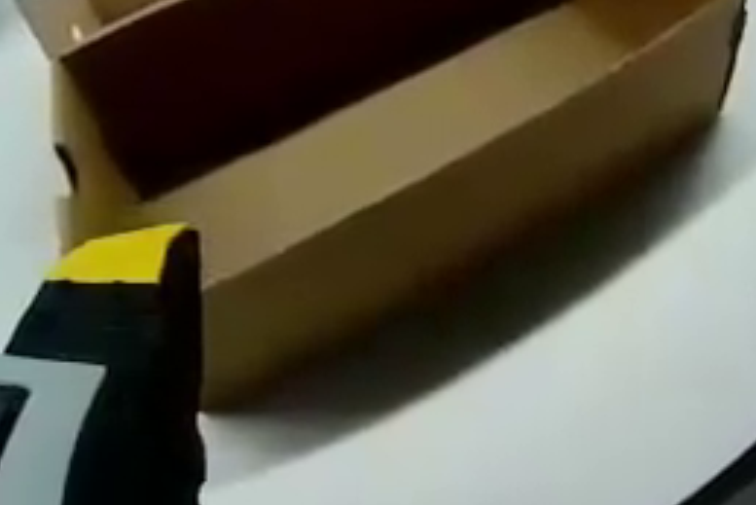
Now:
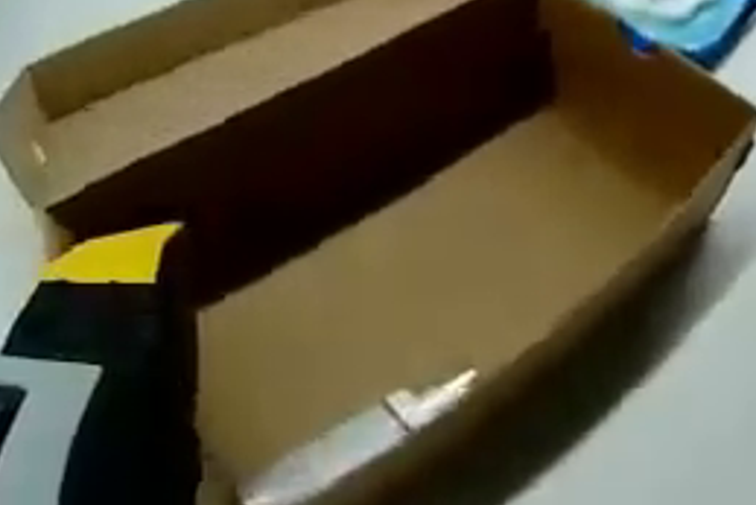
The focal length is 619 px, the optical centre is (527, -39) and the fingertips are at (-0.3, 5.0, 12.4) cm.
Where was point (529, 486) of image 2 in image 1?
[507, 351]
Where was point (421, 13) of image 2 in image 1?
out of view
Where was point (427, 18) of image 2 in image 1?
out of view
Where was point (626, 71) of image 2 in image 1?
out of view
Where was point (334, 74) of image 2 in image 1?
out of view
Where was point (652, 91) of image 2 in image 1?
out of view
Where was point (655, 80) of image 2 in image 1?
out of view
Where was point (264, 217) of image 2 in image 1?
[270, 93]
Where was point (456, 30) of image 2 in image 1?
out of view
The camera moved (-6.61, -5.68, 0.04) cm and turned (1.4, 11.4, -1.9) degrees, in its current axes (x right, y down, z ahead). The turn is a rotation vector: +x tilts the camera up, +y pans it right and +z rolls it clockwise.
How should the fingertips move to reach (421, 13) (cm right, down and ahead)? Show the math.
Same point in image 1: out of view, so can't triangulate
Depth ≈ 32.3 cm
Right of the camera = (x - centre x) · depth / focal length = (421 - 527) · 32.3 / 619 = -5.5 cm
Down from the camera = (y - centre y) · depth / focal length = (13 - (-39)) · 32.3 / 619 = 2.7 cm
Offset = (right, down, depth) - fingertips = (-5.5, 2.7, 32.3) - (-0.3, 5.0, 12.4) = (-5.2, -2.3, 19.9) cm
If I closed now, would that point be between the fingertips? no
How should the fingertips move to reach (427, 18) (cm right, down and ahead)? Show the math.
Same point in image 1: out of view, so can't triangulate
Depth ≈ 30.8 cm
Right of the camera = (x - centre x) · depth / focal length = (427 - 527) · 30.8 / 619 = -5.0 cm
Down from the camera = (y - centre y) · depth / focal length = (18 - (-39)) · 30.8 / 619 = 2.8 cm
Offset = (right, down, depth) - fingertips = (-5.0, 2.8, 30.8) - (-0.3, 5.0, 12.4) = (-4.7, -2.2, 18.4) cm
If I closed now, would that point be between the fingertips? no
